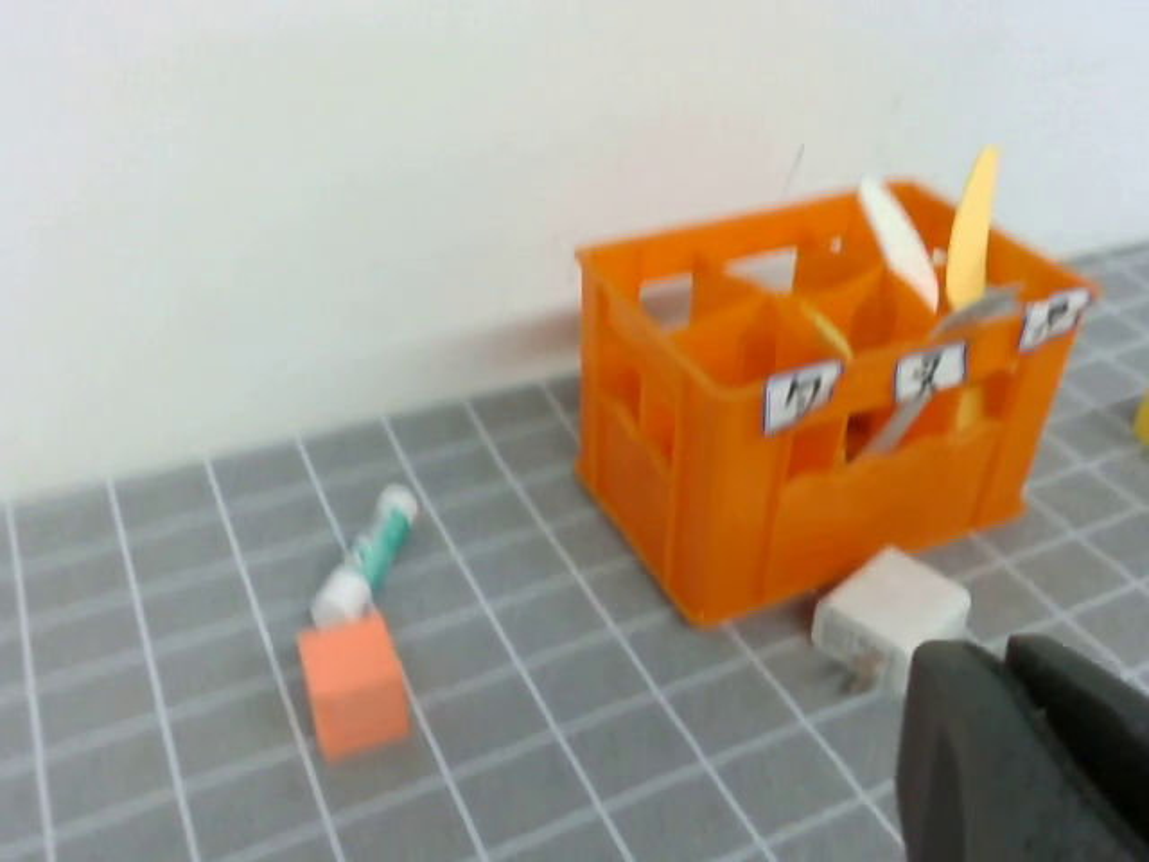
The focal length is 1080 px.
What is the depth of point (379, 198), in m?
0.538
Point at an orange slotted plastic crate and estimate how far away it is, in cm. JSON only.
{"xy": [727, 422], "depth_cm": 40.5}
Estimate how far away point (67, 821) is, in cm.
40.2
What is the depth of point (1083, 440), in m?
0.596
